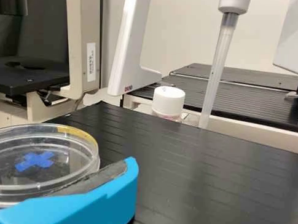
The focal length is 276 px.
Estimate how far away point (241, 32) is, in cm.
108.7
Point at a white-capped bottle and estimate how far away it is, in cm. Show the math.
Location: (169, 101)
Endpoints: (164, 118), (171, 86)
Size in the image = √((171 - 164)² + (118 - 86)²) = 33 px
True size ≈ 4.6 cm
Distance from the camera = focal length × true size / size in the image = 276 × 4.6 / 33 = 38.5 cm
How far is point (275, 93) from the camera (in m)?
0.562
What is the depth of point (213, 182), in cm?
22.9
